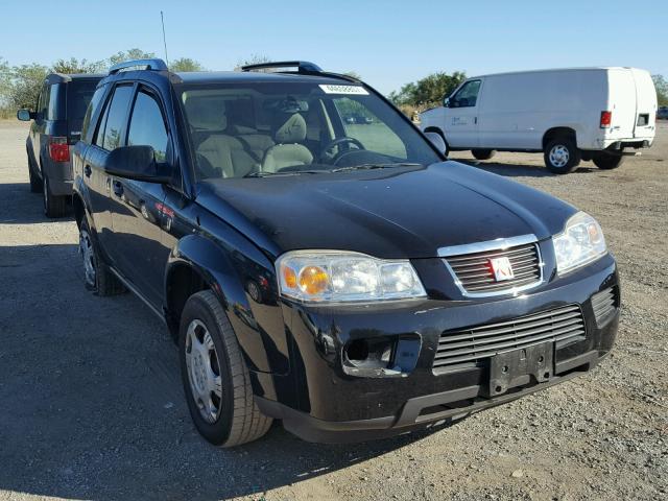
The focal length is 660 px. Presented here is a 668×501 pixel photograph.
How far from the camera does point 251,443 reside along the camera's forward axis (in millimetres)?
3287

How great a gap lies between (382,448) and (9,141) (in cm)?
2476

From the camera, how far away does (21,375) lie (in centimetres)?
418

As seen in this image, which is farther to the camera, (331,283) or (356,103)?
(356,103)

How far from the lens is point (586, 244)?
3.18 meters

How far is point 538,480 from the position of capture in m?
2.93

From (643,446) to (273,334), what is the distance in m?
1.91

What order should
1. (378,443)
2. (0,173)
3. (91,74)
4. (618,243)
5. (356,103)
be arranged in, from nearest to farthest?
(378,443) < (356,103) < (618,243) < (91,74) < (0,173)

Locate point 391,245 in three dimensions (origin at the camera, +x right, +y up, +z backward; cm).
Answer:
(24, 2, -271)

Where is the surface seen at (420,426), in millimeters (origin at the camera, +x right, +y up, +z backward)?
(351, -717, -2695)

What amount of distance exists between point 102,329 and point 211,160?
80.9 inches

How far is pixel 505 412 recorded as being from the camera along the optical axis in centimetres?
357

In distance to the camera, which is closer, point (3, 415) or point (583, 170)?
point (3, 415)

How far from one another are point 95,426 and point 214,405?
2.55 feet

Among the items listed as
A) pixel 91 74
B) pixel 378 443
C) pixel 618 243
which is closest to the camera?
pixel 378 443

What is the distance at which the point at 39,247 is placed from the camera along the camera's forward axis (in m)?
7.60

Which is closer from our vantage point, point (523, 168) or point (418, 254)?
point (418, 254)

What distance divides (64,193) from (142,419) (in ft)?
19.6

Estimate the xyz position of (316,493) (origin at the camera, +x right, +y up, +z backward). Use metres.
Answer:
(-0.08, -1.06, -2.89)

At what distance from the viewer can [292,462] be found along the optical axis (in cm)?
314

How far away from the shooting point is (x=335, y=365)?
2.51 m

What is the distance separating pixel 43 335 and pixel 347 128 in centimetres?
268

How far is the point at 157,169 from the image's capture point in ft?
11.6
